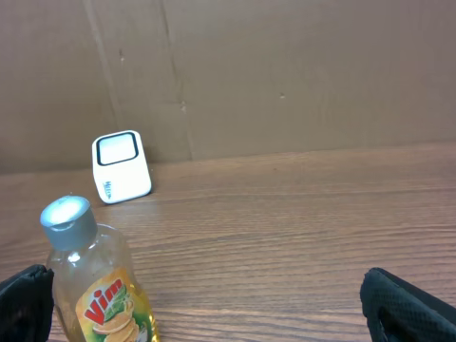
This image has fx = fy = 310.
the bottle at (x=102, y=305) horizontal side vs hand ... Left
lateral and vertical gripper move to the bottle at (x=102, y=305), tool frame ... 3 inches left, 4 inches down
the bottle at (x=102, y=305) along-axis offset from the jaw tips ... 3 inches
